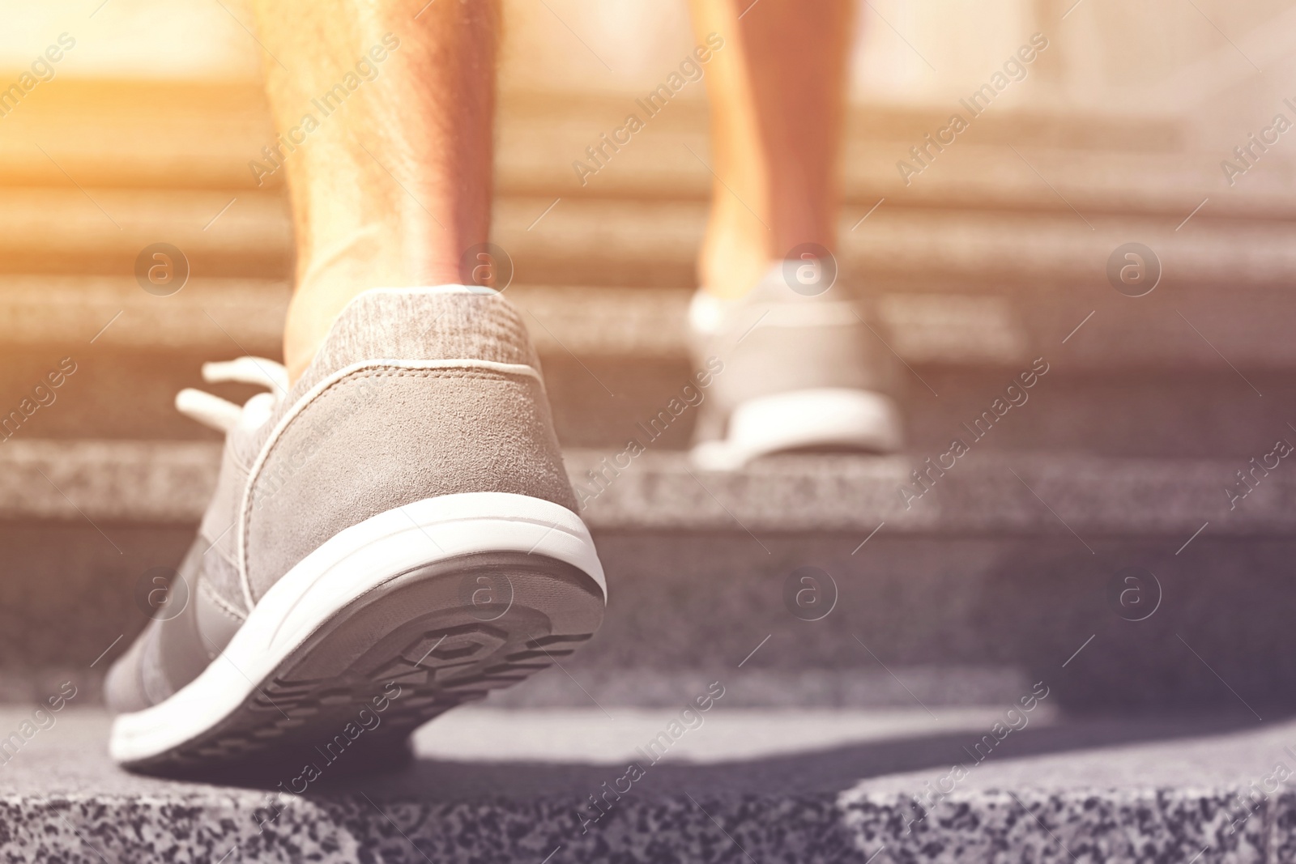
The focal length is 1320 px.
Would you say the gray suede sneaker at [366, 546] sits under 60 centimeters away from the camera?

yes

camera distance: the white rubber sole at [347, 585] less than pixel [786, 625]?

yes

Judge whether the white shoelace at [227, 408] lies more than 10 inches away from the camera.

yes

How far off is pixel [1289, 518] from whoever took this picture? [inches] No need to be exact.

about 24 inches

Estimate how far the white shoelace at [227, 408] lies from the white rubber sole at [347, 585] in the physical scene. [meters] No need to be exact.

about 0.11 meters

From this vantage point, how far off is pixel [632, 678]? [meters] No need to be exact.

about 0.61 meters

